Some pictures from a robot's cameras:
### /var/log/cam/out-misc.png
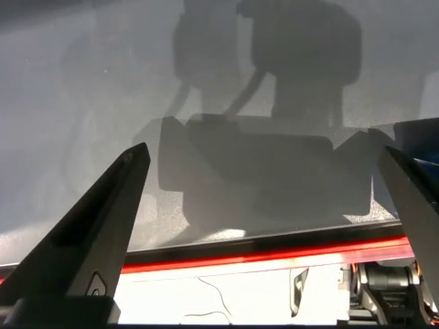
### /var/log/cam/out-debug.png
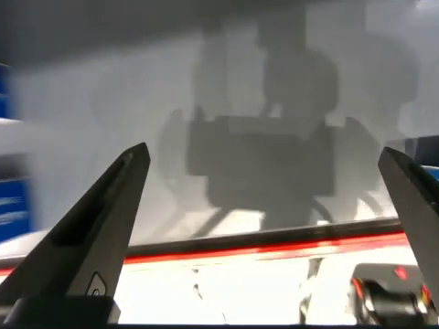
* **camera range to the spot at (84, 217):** 9.2 cm
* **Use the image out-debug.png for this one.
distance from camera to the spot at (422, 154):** 16.5 cm
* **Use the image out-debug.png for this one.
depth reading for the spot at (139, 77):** 20.3 cm
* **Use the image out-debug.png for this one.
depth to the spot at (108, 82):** 20.8 cm
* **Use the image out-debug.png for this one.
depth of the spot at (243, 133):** 18.7 cm
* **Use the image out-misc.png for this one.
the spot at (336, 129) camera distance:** 13.4 cm
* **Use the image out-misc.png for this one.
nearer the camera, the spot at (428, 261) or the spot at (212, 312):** the spot at (428, 261)
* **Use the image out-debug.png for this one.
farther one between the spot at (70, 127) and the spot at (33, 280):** the spot at (70, 127)
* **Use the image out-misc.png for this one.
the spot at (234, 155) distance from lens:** 14.6 cm
